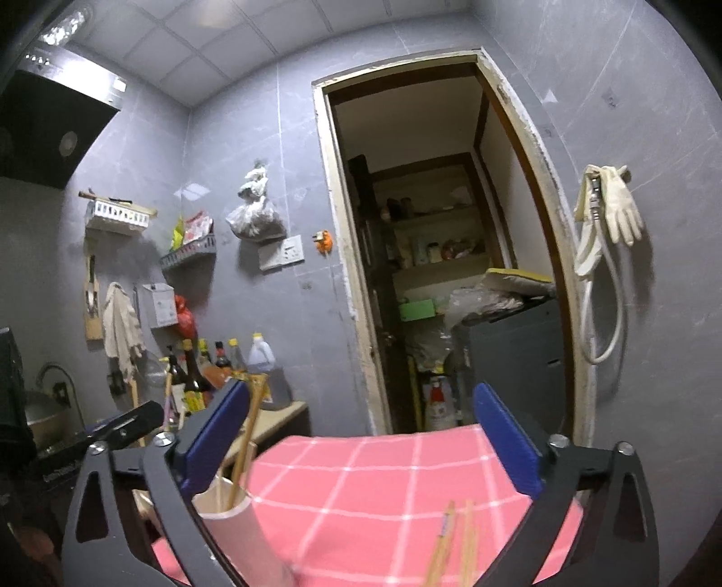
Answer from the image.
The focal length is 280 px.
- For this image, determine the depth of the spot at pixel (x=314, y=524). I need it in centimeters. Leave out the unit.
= 26.0
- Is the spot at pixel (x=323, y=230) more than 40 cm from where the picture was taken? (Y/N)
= Y
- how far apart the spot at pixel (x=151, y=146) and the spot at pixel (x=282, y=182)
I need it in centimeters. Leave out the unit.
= 73.8
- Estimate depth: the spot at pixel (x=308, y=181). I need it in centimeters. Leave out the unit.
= 88.9
